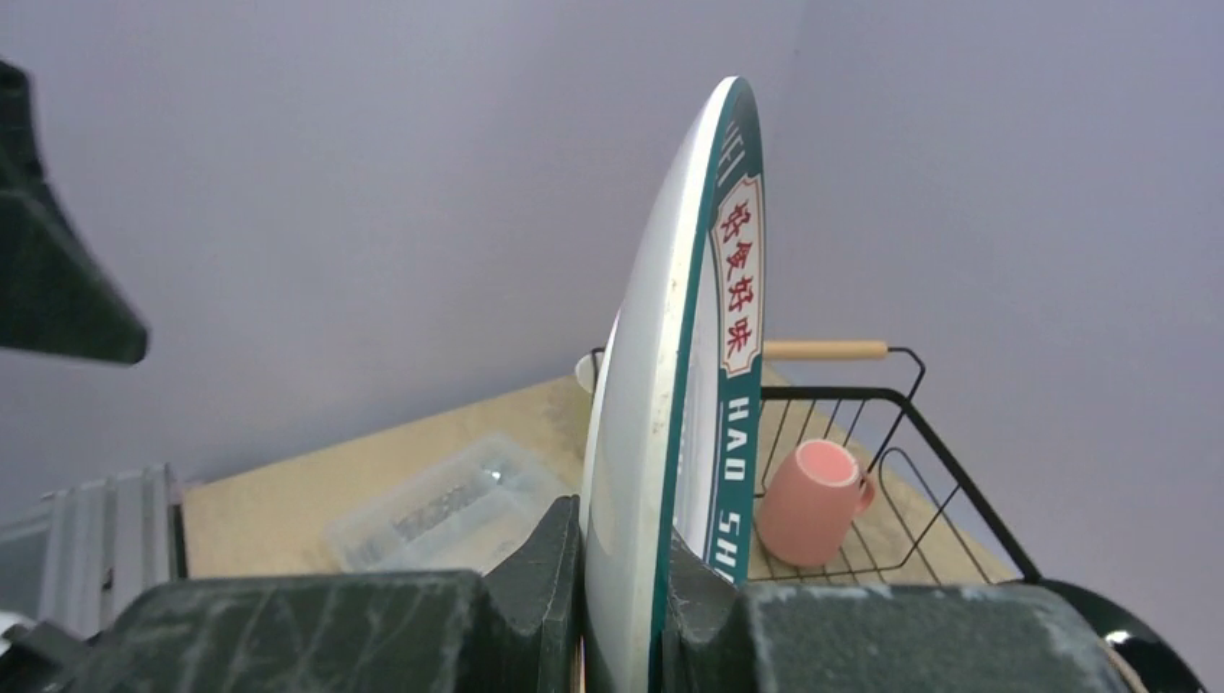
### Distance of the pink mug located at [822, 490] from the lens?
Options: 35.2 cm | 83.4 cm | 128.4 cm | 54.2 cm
54.2 cm

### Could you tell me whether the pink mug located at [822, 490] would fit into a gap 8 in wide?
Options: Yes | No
Yes

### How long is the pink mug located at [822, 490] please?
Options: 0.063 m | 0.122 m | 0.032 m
0.122 m

